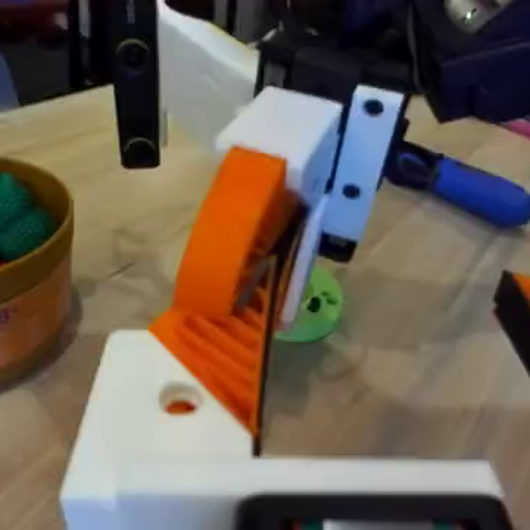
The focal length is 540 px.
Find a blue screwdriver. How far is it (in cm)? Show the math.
Pixel: (470, 189)
Edge pixels: (460, 206), (476, 168)
Size in the image = √((476 − 460)² + (206 − 168)²) = 41 px
Actual size ≈ 4.4 cm
Depth = focal length × actual size ÷ size in the image = 540 × 4.4 ÷ 41 = 58.0 cm
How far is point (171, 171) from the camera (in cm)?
58.0
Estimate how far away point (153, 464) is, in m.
0.09
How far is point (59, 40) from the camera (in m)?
3.27
